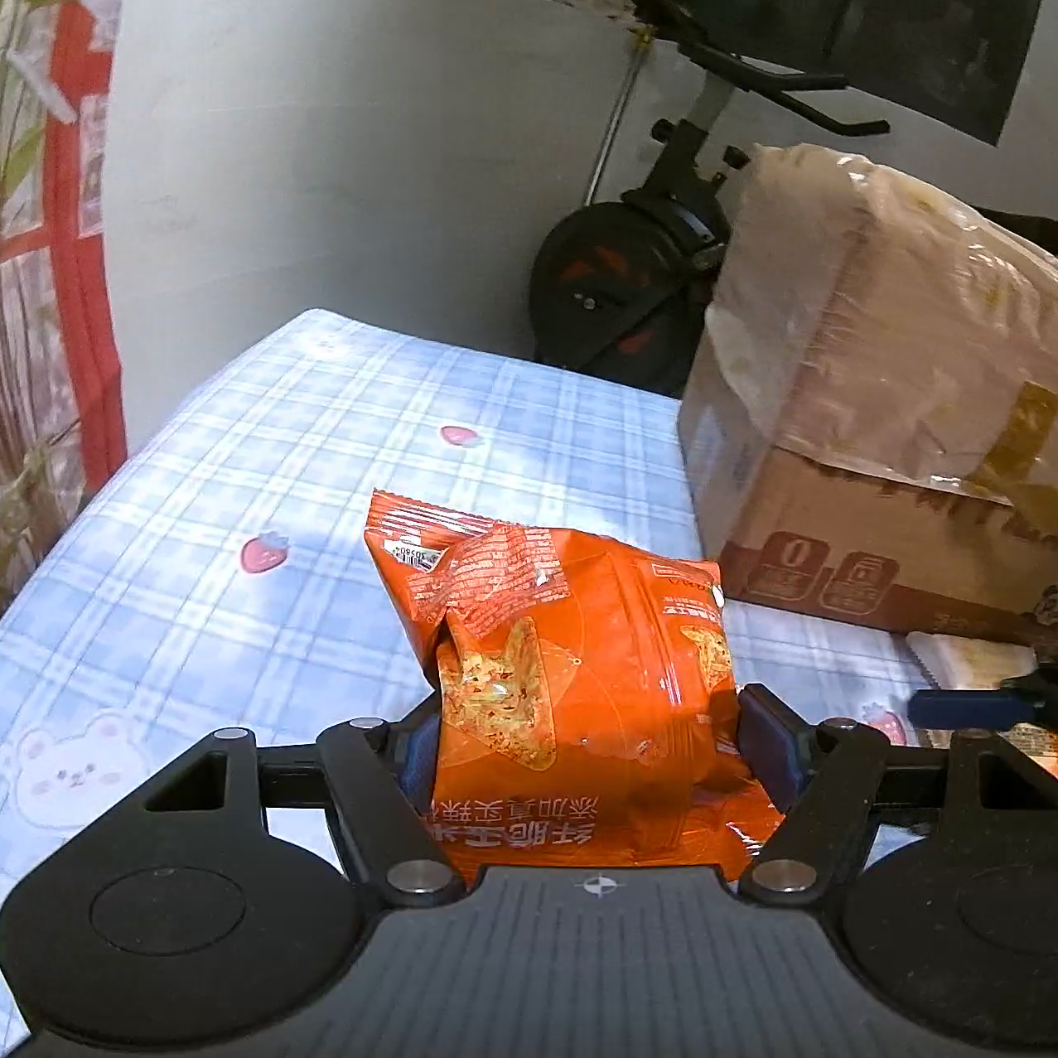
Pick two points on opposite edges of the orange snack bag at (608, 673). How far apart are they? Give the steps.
Actual size ≈ 6.6 cm
Edge pixels: (441, 710), (727, 647)
Size in pixels = √((727 − 441)² + (710 − 647)²) = 293 px
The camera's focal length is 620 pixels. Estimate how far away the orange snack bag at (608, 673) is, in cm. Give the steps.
Distance from the camera = focal length × actual size / size in pixels = 620 × 6.6 / 293 = 14.0 cm
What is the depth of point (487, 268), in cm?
134.2
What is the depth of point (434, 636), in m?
0.14
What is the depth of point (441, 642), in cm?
14.3
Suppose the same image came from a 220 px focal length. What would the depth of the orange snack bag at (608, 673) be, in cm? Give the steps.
Distance from the camera = focal length × actual size / size in pixels = 220 × 6.6 / 293 = 5.0 cm
